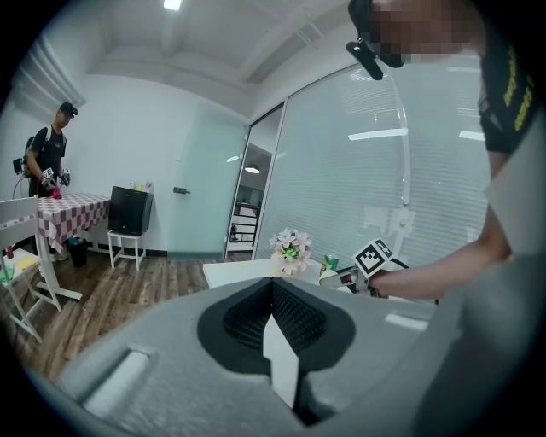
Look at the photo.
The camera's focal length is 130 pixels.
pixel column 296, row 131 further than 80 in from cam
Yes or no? No
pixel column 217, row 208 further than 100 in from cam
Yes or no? No
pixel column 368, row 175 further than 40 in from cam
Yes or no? No
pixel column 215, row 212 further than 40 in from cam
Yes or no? Yes
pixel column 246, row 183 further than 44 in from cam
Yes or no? Yes
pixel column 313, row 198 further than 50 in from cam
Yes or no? No
